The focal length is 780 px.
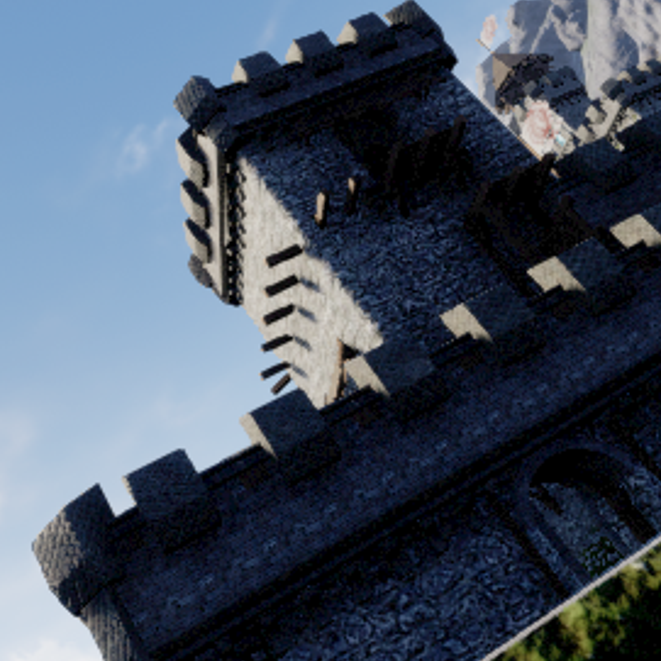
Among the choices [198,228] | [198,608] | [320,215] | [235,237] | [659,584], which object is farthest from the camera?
[198,228]

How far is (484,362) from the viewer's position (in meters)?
19.1

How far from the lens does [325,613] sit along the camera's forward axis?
51.7 feet

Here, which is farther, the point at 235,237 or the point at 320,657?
the point at 235,237

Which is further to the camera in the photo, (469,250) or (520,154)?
(520,154)

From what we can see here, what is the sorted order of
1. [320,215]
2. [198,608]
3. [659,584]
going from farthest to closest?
[320,215] → [198,608] → [659,584]

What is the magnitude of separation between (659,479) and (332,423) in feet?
25.0

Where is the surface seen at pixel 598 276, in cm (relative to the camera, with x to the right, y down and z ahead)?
(671, -133, 2018)

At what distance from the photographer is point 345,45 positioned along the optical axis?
1267 inches

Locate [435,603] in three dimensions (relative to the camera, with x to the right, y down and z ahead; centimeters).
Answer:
(217, 573, 1626)

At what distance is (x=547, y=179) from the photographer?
27552mm

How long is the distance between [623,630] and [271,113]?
98.9ft

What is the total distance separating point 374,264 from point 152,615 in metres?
15.0

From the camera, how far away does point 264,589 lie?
15.6 m

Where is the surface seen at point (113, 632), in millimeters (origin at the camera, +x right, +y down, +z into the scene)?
(-4269, 5923, 14832)

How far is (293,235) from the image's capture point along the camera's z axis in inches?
1098

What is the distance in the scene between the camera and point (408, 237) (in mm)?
27591

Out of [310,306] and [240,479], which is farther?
[310,306]

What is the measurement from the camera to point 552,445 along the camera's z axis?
18.5 meters

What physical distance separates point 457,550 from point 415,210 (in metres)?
14.5

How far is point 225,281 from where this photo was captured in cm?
3619

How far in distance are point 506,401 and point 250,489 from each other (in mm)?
6384

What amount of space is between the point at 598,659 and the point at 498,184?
27229 millimetres
